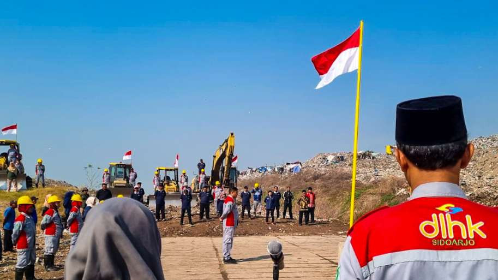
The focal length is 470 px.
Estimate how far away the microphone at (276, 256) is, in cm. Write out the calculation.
Edge pixels: (274, 239), (279, 269)
Real size parallel to the image plane ≈ 19.5 cm
Apparent size = sqrt((279 - 274)^2 + (269 - 239)^2) = 30 px
Depth = focal length * real size / apparent size = 470 * 19.5 / 30 = 305.5 cm
